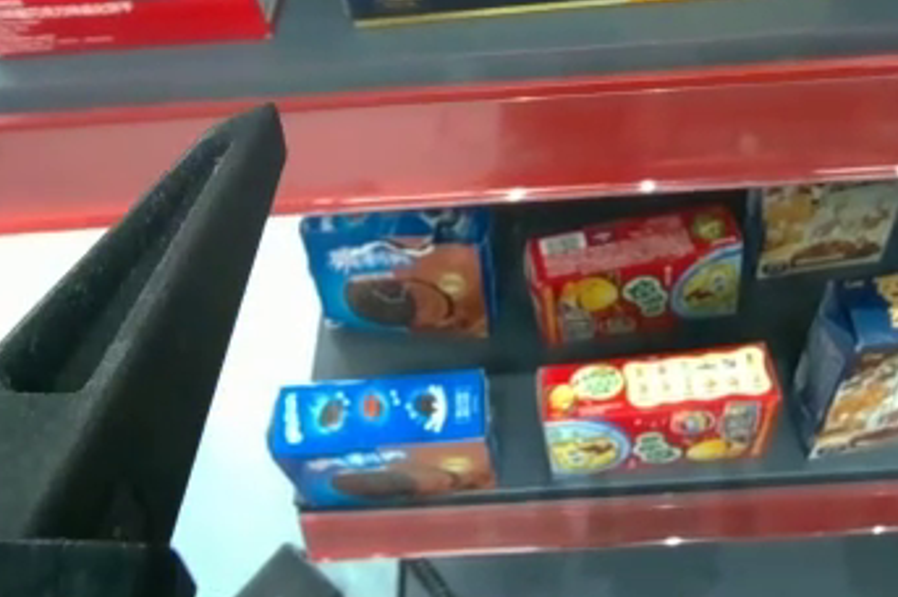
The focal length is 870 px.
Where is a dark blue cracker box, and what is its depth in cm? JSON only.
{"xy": [375, 441], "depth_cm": 49.1}
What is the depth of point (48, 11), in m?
0.256
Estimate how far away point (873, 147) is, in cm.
25.9
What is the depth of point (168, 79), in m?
0.256
